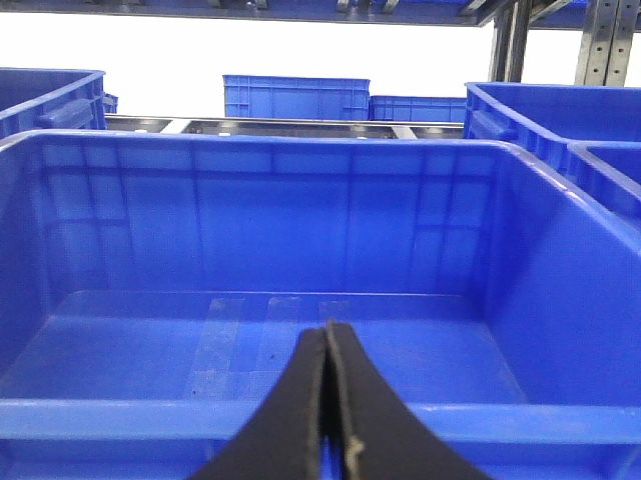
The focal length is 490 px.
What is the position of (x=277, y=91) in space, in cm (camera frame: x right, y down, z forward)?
(-10.7, -31.6, 112.5)

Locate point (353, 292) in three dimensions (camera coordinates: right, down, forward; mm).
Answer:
(27, 60, 467)

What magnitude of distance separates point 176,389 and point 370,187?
0.22 meters

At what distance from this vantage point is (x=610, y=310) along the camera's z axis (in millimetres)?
273

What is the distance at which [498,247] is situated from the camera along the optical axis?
417 mm

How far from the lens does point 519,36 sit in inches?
56.86

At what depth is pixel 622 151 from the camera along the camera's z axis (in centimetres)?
41.9

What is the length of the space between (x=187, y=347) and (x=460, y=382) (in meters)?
0.21

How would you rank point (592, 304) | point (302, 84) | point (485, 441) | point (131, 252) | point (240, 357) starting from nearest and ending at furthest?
point (485, 441) < point (592, 304) < point (240, 357) < point (131, 252) < point (302, 84)

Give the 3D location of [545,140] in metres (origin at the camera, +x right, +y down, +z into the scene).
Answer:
(0.198, -0.080, 0.444)

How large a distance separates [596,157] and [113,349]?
1.346 feet

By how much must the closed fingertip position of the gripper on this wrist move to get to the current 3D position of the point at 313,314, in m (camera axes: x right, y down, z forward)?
(-0.010, 0.045, 0.323)

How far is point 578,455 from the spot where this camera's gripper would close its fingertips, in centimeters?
10.9

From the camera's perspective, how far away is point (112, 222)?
1.420 feet

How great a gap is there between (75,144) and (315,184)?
7.81 inches

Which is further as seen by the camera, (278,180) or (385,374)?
(278,180)

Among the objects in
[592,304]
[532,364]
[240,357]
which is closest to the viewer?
[592,304]

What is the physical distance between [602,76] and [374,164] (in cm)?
86.3

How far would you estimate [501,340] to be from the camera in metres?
0.40

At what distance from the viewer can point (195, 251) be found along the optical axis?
44.6 centimetres

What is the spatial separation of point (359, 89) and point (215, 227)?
78.3 centimetres

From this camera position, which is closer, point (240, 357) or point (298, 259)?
point (240, 357)

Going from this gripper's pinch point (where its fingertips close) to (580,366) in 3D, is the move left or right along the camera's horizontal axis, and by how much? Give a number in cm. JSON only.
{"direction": "right", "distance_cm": 15.3}

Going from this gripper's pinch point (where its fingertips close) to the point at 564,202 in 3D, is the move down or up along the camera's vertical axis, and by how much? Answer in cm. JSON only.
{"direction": "up", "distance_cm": 5.0}

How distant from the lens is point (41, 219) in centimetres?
41.2

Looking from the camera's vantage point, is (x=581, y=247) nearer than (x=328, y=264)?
Yes

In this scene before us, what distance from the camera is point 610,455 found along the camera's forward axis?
168mm
